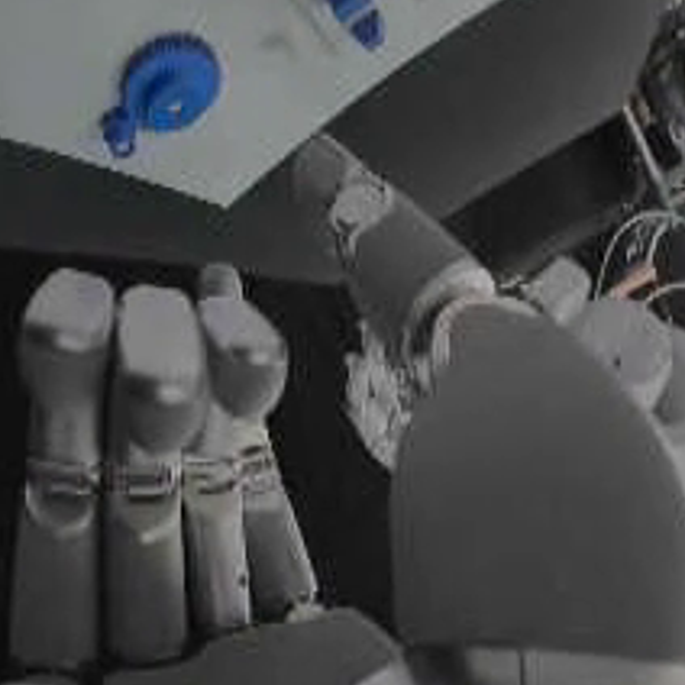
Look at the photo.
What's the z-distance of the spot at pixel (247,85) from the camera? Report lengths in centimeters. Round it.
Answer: The depth is 28cm.
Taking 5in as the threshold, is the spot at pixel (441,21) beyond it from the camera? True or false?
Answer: true
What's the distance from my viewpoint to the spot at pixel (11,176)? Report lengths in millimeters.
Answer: I'd estimate 234mm.
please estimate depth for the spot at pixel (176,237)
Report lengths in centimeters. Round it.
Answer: It's 43cm away.
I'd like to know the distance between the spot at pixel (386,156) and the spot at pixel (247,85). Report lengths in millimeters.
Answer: It comes to 226mm.
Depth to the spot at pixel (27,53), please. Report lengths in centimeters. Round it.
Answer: The camera is 17cm from the spot at pixel (27,53).
